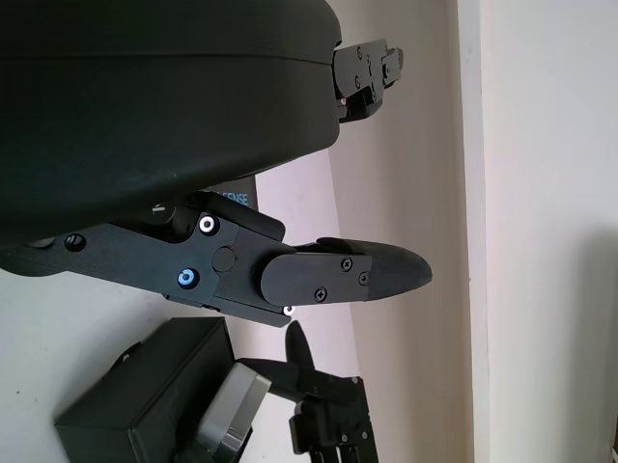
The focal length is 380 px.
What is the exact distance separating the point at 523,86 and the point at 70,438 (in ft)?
1.562

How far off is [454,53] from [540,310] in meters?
0.321

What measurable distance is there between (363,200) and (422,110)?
13.5 cm

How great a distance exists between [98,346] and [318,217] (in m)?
0.316

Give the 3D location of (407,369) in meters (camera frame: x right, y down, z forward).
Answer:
(0.149, 0.213, 0.564)

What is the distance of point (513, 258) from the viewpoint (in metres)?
0.453

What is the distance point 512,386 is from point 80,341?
20.66 inches

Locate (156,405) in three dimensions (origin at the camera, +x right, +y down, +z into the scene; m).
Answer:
(-0.059, 0.069, 0.146)

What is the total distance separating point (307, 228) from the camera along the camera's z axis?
424 mm

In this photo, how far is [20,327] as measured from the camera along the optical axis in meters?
0.136

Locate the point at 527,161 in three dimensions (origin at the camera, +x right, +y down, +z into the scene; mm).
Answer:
(246, -74, 421)

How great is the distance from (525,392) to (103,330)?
0.527m

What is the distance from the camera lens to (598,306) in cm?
44.0

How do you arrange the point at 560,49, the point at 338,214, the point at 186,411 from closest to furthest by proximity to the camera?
the point at 186,411
the point at 560,49
the point at 338,214

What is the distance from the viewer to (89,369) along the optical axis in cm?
16.2

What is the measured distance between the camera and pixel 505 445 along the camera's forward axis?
0.524 metres

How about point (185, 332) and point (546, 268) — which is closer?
point (185, 332)

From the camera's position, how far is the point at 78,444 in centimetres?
14.3

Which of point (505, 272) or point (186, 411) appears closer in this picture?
point (186, 411)

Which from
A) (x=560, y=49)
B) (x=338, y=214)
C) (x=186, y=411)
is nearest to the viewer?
(x=186, y=411)

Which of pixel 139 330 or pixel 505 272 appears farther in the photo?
pixel 505 272

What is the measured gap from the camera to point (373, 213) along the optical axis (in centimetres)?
51.2

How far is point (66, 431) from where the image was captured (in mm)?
142
